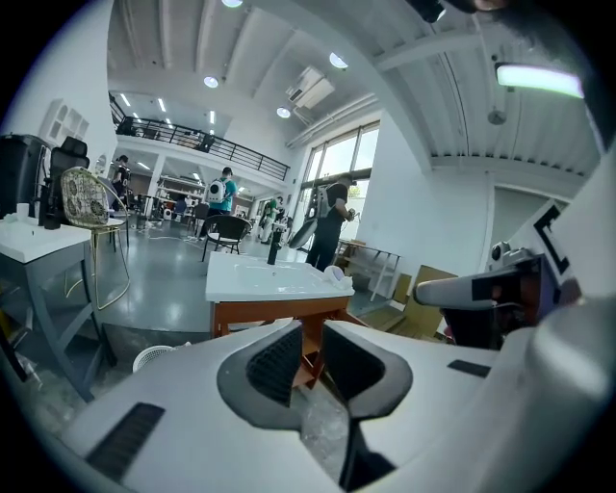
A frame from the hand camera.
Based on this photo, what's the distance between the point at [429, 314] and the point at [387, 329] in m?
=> 0.95m
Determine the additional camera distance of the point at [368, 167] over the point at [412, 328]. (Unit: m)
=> 1.71m
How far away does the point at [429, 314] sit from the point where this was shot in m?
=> 1.72m
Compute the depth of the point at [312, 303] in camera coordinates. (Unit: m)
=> 0.54m
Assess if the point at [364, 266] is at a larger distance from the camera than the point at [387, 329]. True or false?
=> True
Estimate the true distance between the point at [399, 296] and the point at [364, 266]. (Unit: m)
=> 0.81m
